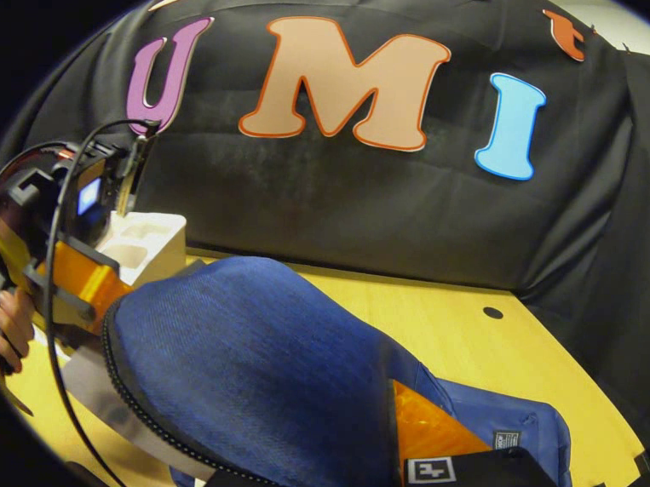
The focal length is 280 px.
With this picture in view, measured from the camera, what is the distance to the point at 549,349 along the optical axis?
403mm

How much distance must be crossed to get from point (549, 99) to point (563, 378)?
73.8cm

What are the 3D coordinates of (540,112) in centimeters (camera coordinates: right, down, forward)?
(48.5, -38.6, 44.1)

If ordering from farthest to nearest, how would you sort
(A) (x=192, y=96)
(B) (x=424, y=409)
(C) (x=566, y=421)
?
(A) (x=192, y=96) → (C) (x=566, y=421) → (B) (x=424, y=409)

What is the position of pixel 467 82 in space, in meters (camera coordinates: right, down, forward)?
(0.271, -0.404, 0.434)

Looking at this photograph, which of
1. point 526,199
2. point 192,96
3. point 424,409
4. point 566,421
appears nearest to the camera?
point 424,409

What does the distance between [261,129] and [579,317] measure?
3.706ft

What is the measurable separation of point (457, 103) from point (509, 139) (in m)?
0.155

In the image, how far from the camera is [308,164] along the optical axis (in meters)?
0.530

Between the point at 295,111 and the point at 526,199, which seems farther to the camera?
the point at 526,199

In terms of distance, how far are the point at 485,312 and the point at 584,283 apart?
1.623 ft

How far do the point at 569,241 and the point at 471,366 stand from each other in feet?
1.853

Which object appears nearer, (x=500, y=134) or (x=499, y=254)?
(x=500, y=134)

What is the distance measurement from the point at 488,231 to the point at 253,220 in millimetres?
546

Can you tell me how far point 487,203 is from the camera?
0.550m

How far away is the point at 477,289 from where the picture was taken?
2.145 feet

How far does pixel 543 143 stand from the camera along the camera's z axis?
473 millimetres

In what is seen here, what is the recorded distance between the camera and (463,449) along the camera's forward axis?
0.065 meters

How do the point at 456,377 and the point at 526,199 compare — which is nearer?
the point at 456,377

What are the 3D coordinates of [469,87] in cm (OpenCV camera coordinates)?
(27.9, -39.3, 44.0)

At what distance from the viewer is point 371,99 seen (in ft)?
1.497

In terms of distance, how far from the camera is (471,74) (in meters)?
0.424

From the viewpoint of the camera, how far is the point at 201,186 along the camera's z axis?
21.55 inches
